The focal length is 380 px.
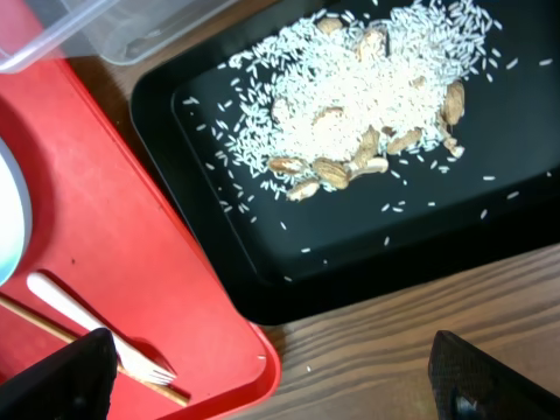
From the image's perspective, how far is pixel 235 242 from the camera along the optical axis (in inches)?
11.27

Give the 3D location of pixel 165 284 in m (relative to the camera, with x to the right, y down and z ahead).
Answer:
(-0.096, 0.062, 0.313)

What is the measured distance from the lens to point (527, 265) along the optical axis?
10.60 inches

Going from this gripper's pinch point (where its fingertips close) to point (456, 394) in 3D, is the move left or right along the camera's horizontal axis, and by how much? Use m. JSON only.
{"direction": "right", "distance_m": 0.041}

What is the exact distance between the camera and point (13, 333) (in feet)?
1.170

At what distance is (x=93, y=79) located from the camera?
0.859 feet

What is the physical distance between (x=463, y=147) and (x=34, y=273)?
353mm

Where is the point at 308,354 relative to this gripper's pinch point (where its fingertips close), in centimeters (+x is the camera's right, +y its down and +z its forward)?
(2.6, 8.7, 22.6)

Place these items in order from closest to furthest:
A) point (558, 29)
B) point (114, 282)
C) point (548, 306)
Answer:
point (558, 29)
point (548, 306)
point (114, 282)

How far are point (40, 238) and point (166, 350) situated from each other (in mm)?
146

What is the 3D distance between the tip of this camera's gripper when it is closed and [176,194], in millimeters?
168

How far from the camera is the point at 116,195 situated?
0.290 metres

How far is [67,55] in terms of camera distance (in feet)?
0.643

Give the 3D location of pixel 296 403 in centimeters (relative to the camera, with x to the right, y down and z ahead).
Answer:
(1.5, 17.5, 34.2)

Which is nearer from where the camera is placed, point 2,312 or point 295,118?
point 295,118

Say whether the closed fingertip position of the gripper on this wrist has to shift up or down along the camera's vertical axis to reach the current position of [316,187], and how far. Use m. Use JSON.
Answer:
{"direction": "up", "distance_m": 0.050}

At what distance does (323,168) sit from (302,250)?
68 millimetres

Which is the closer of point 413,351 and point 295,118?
point 295,118

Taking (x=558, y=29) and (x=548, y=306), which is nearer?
(x=558, y=29)

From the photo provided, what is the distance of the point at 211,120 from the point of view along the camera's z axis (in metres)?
0.260

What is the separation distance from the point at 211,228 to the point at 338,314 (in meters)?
0.123

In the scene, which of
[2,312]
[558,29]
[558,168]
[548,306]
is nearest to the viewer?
[558,29]

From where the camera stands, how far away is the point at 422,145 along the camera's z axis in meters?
0.247

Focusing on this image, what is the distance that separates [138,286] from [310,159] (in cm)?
18.2

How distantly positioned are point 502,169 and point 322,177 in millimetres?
116

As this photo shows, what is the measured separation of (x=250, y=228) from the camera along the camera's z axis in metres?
0.285

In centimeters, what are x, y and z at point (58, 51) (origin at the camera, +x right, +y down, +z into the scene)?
(-10.4, -7.4, 17.4)
